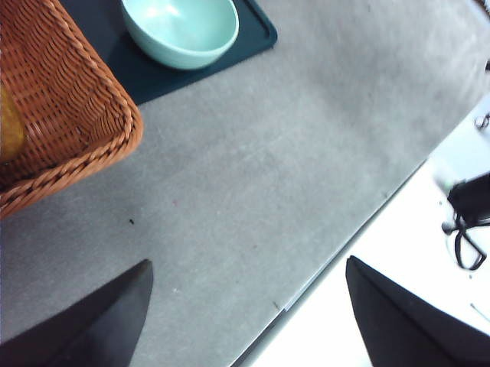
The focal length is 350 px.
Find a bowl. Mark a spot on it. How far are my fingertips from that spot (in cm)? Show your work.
Where the fingertips would meet: pixel (253, 267), depth: about 12.3 cm
Bowl: pixel (184, 34), depth: about 40.8 cm
Forward = object depth - fingertip depth = 40.8 - 12.3 = 28.5 cm
Right of the fingertips: about -7.8 cm
Down from the fingertips: about -20.4 cm
Total distance = sqrt(forward^2 + right^2 + down^2) = sqrt(28.5^2 + (-7.8)^2 + (-20.4)^2) = 35.9 cm
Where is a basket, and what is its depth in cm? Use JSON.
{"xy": [84, 124], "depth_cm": 30.3}
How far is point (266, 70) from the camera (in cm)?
44.8
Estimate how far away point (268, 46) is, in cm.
45.6
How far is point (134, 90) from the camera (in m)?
0.352
